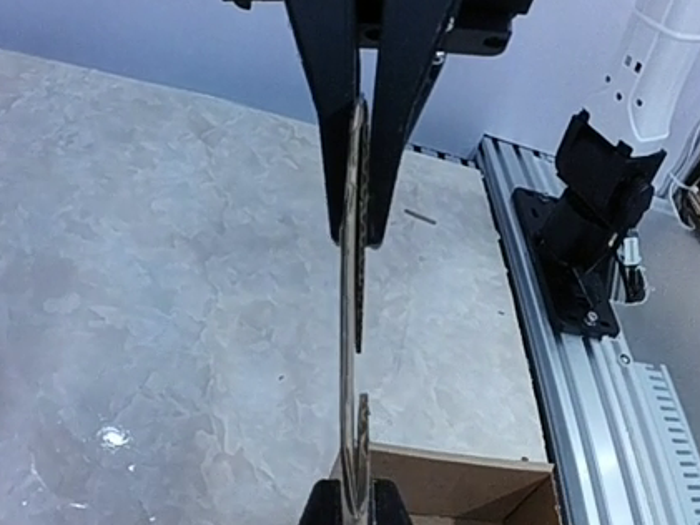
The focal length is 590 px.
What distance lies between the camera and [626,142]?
416 mm

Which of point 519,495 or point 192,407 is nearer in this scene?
point 519,495

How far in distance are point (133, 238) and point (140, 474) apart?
0.186m

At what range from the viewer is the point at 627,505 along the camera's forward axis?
354mm

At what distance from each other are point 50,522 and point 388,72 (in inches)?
10.37

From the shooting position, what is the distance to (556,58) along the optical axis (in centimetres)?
63.6

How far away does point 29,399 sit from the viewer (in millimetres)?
292

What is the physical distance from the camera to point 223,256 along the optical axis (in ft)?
1.394

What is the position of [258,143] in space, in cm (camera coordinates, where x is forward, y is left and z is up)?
(54.7, 8.7, 11.3)

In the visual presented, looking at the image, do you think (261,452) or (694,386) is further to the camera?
(694,386)

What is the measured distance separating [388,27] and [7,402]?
287 millimetres

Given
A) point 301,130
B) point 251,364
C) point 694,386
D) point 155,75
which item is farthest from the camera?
point 155,75

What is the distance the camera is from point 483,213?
1.879 ft

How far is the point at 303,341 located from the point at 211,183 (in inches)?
6.81

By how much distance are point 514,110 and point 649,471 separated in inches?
18.05

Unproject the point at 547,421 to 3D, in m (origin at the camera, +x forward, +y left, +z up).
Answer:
(0.403, -0.143, -0.117)

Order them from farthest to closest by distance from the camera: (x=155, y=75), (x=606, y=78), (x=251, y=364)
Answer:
1. (x=155, y=75)
2. (x=606, y=78)
3. (x=251, y=364)

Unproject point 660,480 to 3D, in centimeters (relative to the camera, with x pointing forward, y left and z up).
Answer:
(37.4, -22.8, -16.6)

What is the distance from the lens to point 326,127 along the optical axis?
0.142m

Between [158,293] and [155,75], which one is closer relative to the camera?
[158,293]

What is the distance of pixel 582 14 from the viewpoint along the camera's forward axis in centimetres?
59.6

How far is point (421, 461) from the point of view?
26.2 centimetres
